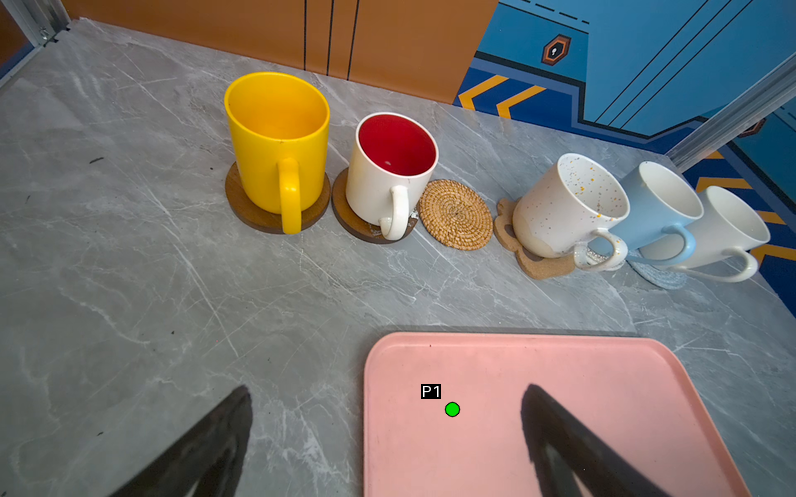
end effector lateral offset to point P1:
right by 6.0 centimeters
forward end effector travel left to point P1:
9.9 centimeters
